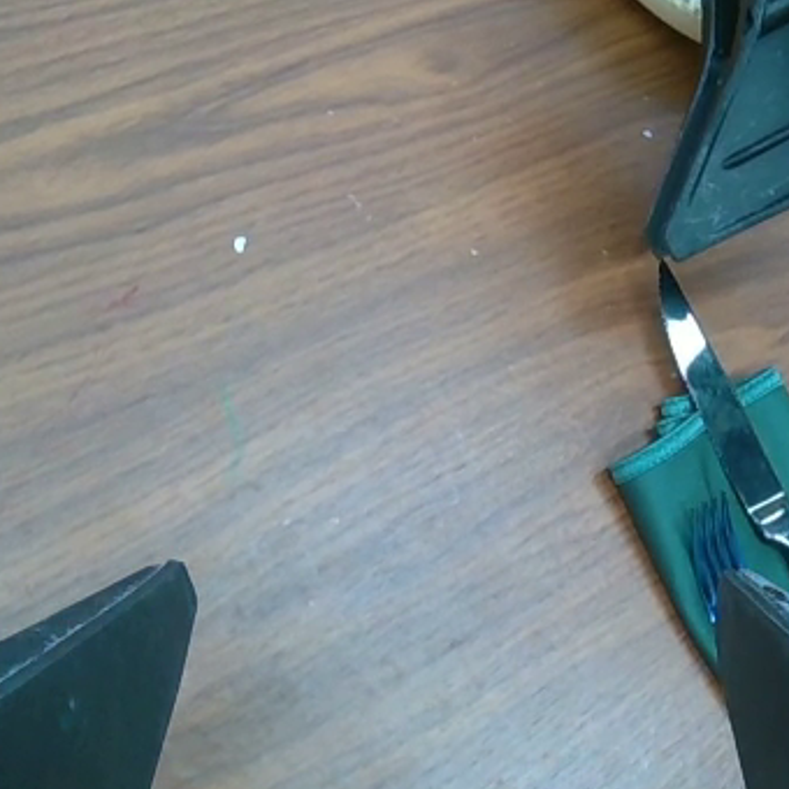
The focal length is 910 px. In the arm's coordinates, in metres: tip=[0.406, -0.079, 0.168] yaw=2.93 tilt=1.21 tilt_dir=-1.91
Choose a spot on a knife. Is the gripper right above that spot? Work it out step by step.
Knife: pixel (759, 493)
Spot straight below the gripper: (316, 676)
Offset right in the picture: about 0.165 m
Offset up in the picture: about 0.071 m
Picture right, in the arm's axes = (cos(yaw), sin(yaw)) = (cos(2.93), sin(2.93)) = (-0.978, 0.210)
Picture up, in the arm's axes = (-sin(yaw), cos(yaw)) = (-0.210, -0.978)
Move = offset right * picture right + offset up * picture up = 0.165 * (-0.978, 0.210) + 0.071 * (-0.210, -0.978) = (-0.176, -0.035) m
New position = tip + move = (0.406, -0.079) + (-0.176, -0.035) = (0.230, -0.114) m
Length of the move = sqrt((-0.176)^2 + (-0.035)^2) = 0.179 m
Lined up (within 0.02 m)? 0.179 >= 0.02, so no
